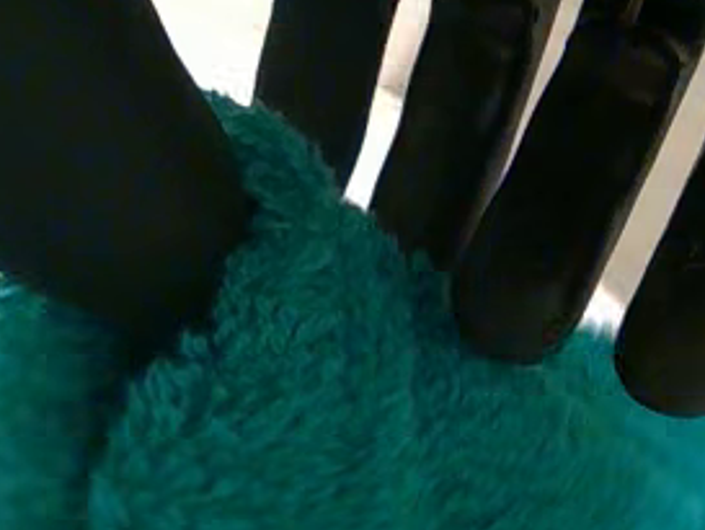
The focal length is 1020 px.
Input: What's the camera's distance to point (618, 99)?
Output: 5 in
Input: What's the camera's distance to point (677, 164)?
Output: 28 in
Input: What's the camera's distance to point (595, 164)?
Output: 5 in
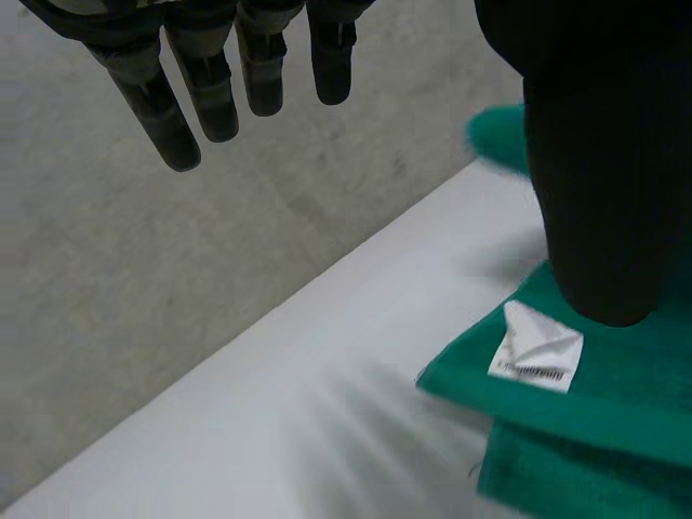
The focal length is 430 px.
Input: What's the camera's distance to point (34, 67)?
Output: 20 in
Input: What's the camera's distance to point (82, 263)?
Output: 22 in
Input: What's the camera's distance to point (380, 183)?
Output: 28 in
